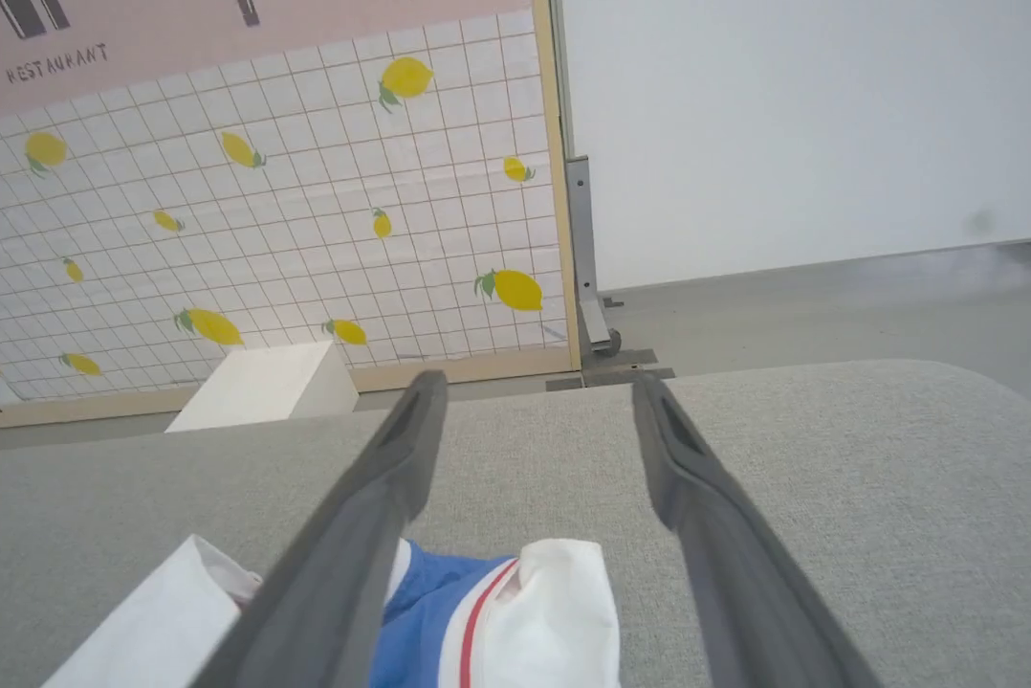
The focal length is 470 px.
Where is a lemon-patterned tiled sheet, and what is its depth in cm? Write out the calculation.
Position in the image: (290, 197)
Opposite edges: (214, 67), (243, 346)
Apparent span = sqrt((243 - 214)^2 + (346 - 67)^2) = 281 px
Real span: about 48.7 cm
Distance from the camera = focal length * real span / apparent span = 470 * 48.7 / 281 = 81.5 cm
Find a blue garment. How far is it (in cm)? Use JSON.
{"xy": [443, 577], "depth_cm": 24.5}
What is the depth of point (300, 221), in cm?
77.1
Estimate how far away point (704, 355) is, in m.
0.92
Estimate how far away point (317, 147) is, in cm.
70.6
